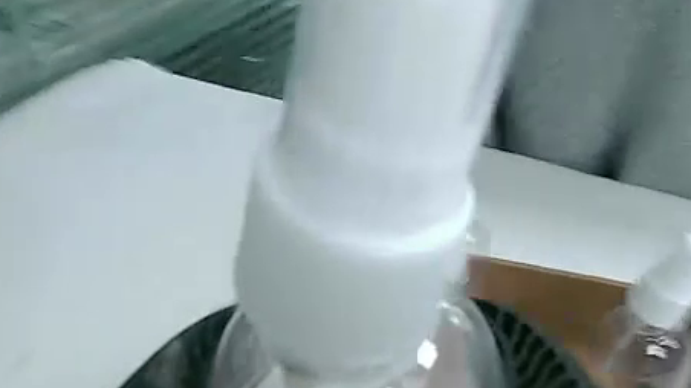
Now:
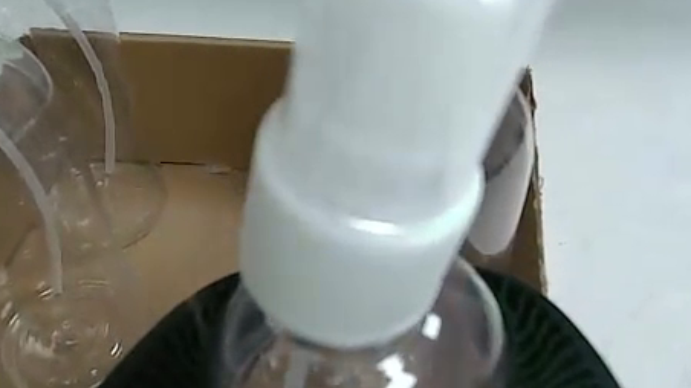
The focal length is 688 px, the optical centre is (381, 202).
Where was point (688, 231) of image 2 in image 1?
out of view
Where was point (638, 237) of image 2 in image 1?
out of view
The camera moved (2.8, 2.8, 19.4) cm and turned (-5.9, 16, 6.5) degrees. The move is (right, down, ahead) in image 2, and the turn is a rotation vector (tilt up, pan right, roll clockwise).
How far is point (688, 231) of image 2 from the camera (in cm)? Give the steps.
In image 1: out of view, so can't triangulate
Depth: about 24.6 cm
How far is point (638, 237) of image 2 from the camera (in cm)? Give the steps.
In image 1: out of view, so can't triangulate
Depth: about 24.3 cm
